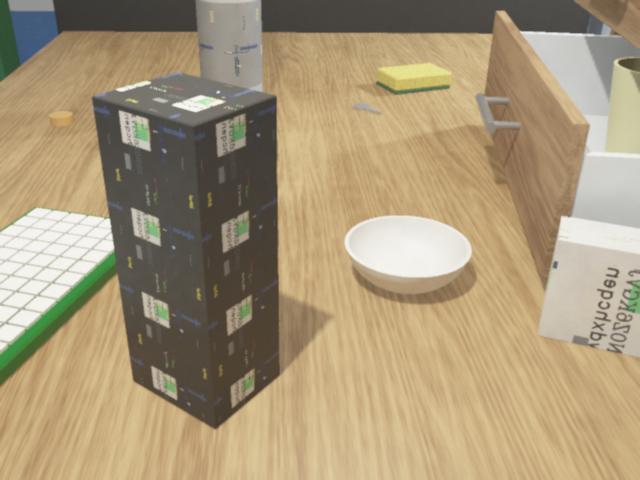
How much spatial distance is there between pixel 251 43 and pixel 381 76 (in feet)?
0.86

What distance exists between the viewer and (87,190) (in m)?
0.73

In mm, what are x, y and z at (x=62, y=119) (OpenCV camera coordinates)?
(-345, -162, 907)

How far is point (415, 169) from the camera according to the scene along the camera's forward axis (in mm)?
804

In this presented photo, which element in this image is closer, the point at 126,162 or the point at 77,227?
the point at 126,162

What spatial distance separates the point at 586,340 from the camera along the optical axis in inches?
19.93

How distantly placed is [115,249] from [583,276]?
1.057 ft

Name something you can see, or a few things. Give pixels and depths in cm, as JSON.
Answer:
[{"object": "bowl", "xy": [407, 253], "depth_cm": 61.3}, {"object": "cap", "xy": [61, 118], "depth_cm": 90.6}]

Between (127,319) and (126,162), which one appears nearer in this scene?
(126,162)

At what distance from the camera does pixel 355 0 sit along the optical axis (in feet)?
4.71

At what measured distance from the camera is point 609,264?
0.47 metres

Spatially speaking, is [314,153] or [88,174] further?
[314,153]

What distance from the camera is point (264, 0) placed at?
1423mm

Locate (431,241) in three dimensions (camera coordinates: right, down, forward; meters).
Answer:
(0.101, 0.001, 0.610)

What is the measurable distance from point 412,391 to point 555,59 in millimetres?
612

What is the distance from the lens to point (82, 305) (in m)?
0.54

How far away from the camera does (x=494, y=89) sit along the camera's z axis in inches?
33.79

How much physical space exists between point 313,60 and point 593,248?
87.3cm
